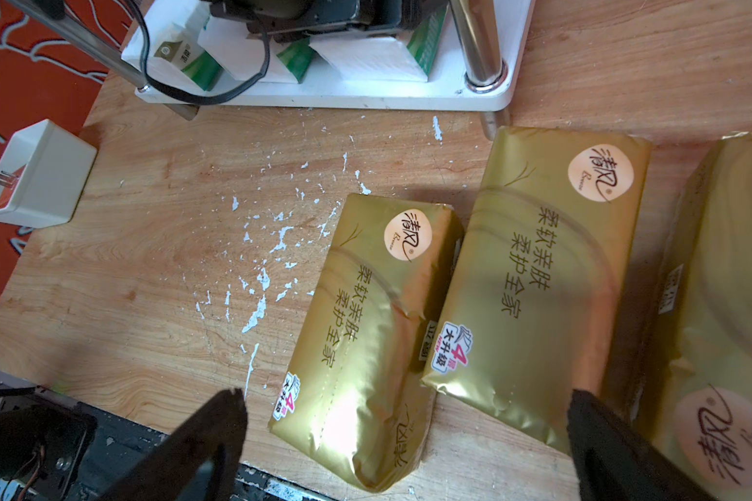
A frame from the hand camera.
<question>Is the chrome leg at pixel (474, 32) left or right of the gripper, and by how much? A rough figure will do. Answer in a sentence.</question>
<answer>The off-center distance of the chrome leg at pixel (474, 32) from the gripper centerline is 4 centimeters to the right.</answer>
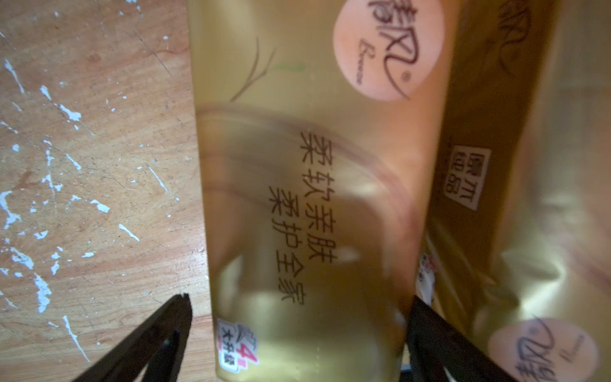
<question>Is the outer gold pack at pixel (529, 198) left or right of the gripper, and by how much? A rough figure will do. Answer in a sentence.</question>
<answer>The off-center distance of the outer gold pack at pixel (529, 198) from the gripper centerline is 8 centimeters to the right.</answer>
